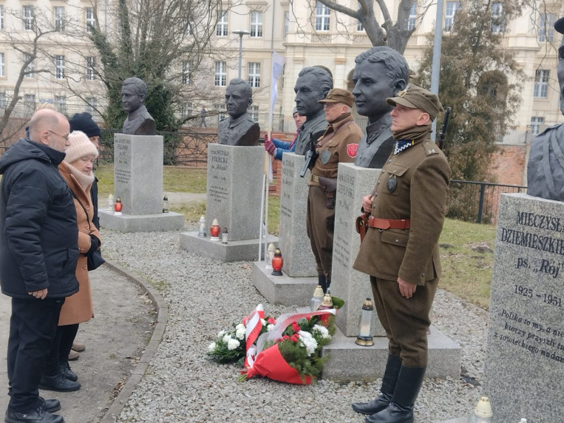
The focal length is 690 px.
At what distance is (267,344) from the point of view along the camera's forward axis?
225 inches

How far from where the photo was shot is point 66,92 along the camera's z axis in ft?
143

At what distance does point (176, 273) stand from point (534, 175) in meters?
6.56

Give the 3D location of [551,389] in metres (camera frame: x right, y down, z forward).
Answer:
(1.35, 0.89, 3.49)

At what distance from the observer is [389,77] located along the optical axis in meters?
5.67

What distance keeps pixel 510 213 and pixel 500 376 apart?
2.94ft

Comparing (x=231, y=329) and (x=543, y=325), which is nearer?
(x=543, y=325)

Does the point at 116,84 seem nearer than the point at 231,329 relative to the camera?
No

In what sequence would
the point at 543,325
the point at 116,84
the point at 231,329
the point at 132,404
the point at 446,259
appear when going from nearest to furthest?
the point at 543,325, the point at 132,404, the point at 231,329, the point at 446,259, the point at 116,84

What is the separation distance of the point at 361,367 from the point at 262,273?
3098mm

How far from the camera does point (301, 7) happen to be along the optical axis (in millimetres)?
43296

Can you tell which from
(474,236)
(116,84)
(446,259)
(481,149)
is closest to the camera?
(446,259)

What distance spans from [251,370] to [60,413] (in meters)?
1.52

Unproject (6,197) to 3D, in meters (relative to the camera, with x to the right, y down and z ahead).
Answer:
(-1.77, -0.09, 4.44)

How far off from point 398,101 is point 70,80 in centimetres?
4394

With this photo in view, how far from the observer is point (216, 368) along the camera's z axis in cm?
590

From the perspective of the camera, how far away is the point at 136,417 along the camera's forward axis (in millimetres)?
4846

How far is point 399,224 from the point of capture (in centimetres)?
452

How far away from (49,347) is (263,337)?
5.90 feet

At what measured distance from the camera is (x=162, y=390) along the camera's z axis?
537cm

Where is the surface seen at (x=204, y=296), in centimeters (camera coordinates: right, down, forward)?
(-94, 103, 836)

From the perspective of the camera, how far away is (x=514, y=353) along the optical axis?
3.68m

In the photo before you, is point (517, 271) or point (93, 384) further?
point (93, 384)
